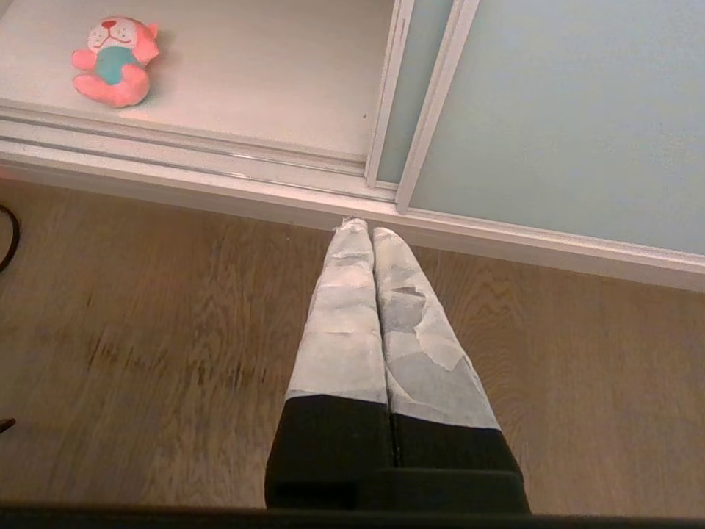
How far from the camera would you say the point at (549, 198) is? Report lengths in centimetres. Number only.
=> 66.4
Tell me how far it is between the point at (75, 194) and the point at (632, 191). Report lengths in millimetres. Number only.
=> 844
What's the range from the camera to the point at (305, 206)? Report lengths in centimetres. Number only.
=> 74.4
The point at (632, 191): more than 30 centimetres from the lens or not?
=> Yes.
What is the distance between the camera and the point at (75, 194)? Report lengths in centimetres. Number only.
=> 76.9
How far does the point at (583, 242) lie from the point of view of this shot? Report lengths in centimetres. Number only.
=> 73.9
